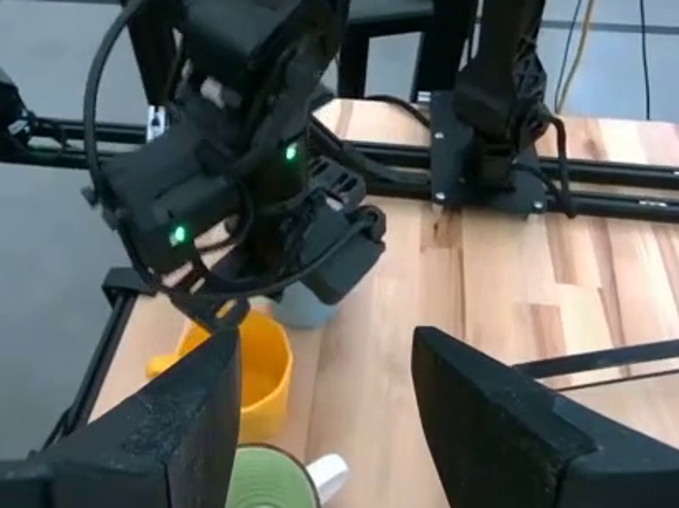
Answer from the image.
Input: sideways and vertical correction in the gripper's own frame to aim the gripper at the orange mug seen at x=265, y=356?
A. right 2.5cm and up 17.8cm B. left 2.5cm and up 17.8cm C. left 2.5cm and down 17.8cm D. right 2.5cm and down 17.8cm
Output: C
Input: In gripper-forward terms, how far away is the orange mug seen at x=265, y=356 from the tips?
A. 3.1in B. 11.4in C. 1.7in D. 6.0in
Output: B
